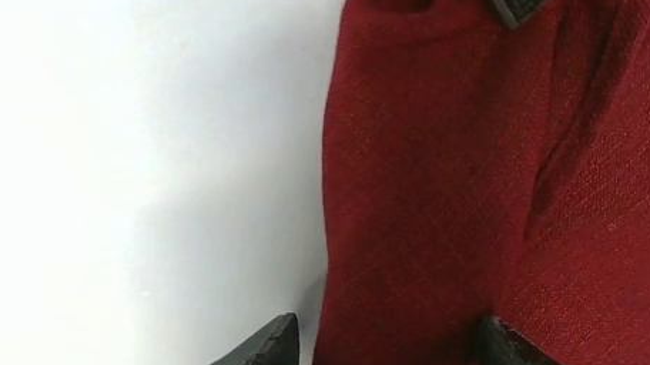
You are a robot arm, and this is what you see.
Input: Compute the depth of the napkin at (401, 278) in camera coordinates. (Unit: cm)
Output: About 14 cm.
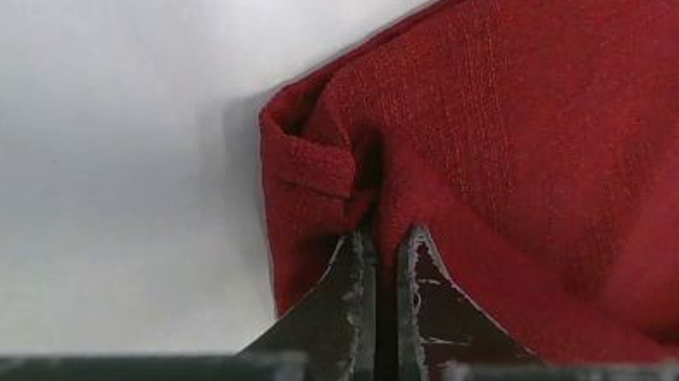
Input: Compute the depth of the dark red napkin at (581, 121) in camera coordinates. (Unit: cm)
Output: About 19 cm.
